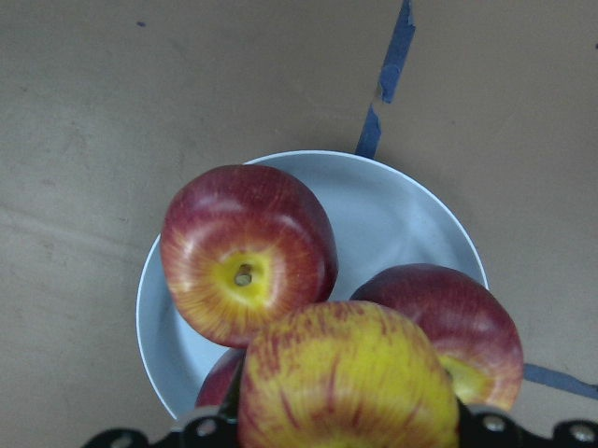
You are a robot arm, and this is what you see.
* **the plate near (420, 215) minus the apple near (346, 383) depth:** 11.6cm.
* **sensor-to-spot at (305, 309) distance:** 12.8cm.
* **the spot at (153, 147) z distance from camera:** 22.8cm.
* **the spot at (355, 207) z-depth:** 22.4cm.
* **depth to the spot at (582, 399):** 24.7cm.
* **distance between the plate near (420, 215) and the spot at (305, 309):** 11.2cm.
